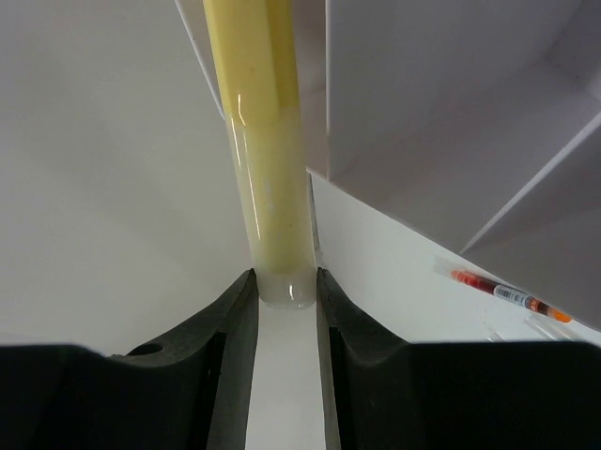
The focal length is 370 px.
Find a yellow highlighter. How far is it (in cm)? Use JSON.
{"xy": [249, 30], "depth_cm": 9.0}
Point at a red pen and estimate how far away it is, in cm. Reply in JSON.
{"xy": [498, 290], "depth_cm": 28.3}
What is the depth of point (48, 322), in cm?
62.0
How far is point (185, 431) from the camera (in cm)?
6.0
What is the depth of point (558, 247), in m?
0.126
